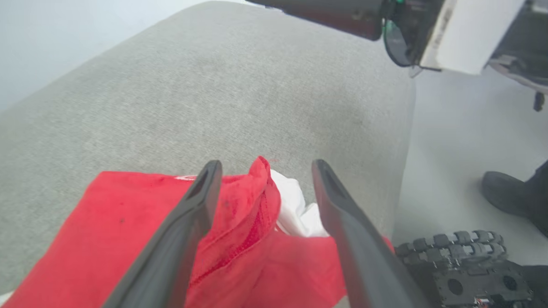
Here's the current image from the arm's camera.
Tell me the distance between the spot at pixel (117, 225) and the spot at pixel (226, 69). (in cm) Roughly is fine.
about 25 cm
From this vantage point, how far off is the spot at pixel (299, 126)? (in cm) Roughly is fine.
about 28 cm
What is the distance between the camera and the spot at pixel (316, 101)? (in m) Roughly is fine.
about 0.31 m
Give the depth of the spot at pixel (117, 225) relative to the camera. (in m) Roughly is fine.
about 0.16 m
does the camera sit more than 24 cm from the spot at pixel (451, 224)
yes
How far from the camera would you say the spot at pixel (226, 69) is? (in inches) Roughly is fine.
about 13 in
